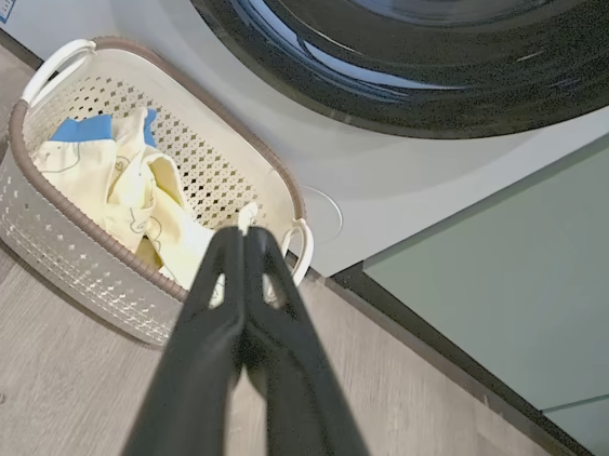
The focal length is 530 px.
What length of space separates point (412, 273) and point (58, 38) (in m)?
0.524

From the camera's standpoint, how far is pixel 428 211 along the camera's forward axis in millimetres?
629

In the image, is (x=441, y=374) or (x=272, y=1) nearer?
(x=272, y=1)

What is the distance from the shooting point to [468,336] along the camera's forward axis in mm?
803

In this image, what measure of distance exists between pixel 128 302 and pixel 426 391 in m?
0.545

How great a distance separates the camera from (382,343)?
830 millimetres

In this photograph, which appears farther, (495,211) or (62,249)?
(495,211)

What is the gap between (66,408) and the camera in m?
0.470

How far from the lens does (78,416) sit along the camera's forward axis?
18.71 inches

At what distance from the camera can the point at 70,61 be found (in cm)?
47.0

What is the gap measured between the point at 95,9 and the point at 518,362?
2.437 ft

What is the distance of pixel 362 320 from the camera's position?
0.818 metres

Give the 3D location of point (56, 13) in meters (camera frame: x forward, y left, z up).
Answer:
(0.526, 0.269, 0.232)

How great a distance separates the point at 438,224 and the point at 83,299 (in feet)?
1.330

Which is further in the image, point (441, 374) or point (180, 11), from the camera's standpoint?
point (441, 374)

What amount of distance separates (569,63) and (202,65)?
34.0cm

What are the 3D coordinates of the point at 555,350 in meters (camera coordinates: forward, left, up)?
(0.784, -0.340, -0.166)

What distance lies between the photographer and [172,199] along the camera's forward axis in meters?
0.515

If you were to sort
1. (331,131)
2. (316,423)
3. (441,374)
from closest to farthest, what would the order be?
(316,423), (331,131), (441,374)

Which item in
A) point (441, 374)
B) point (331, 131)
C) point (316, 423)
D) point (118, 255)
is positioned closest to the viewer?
point (316, 423)

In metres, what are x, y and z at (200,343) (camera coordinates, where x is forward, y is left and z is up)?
(0.080, 0.016, -0.017)

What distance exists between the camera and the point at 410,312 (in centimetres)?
82.1

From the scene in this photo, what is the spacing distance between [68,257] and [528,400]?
0.744 metres
